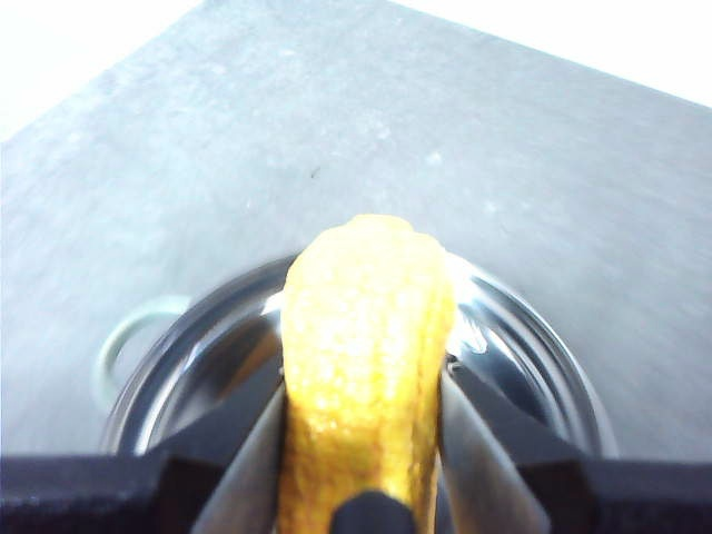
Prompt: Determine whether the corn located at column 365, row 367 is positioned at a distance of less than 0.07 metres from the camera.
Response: No

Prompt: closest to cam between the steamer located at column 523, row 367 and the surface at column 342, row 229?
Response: surface at column 342, row 229

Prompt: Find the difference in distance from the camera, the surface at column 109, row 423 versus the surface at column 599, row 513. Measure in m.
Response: 0.172

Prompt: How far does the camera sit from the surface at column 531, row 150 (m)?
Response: 0.468

